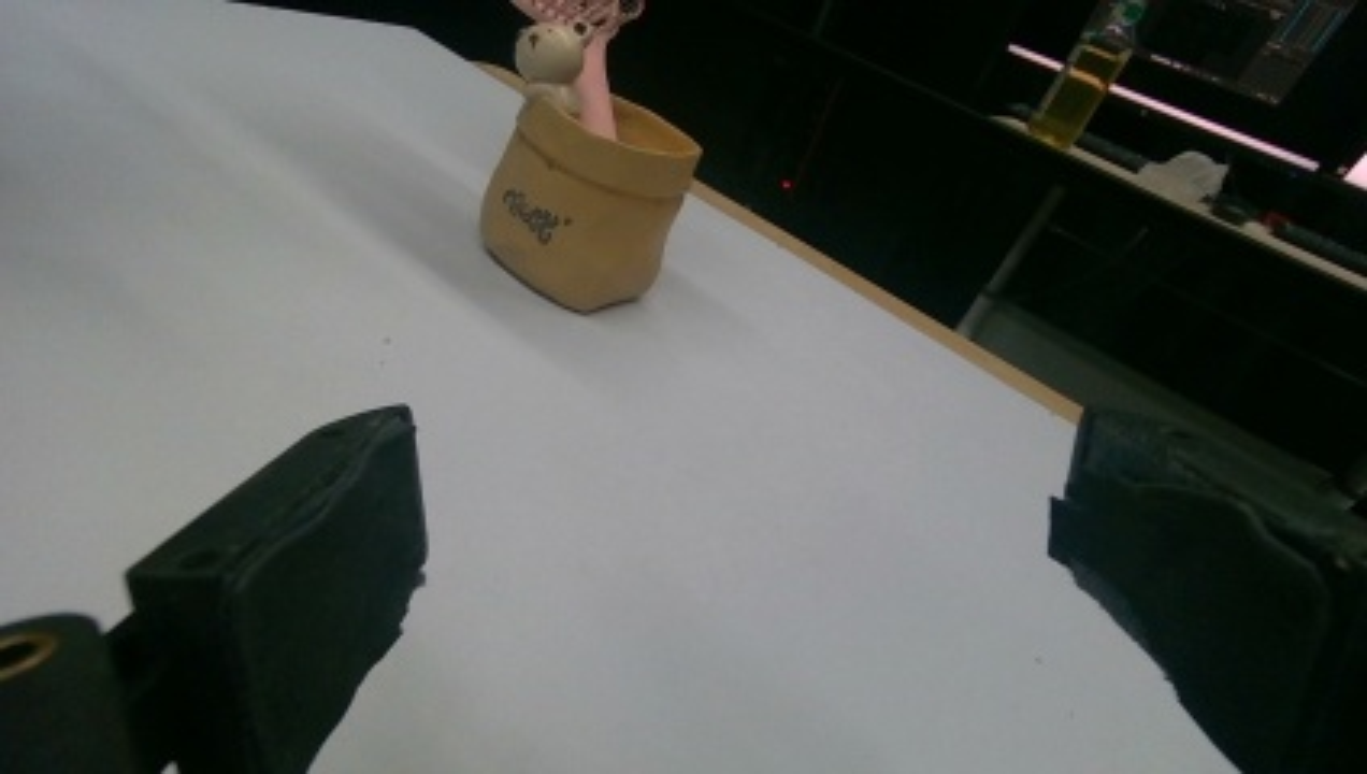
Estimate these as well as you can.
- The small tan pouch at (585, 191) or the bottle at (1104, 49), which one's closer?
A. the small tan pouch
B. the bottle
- A. the small tan pouch
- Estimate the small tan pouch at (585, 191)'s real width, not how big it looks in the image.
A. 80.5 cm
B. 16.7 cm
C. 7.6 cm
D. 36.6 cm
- C. 7.6 cm
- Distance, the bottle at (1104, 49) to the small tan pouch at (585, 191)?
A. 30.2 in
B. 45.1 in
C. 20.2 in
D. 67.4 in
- B. 45.1 in
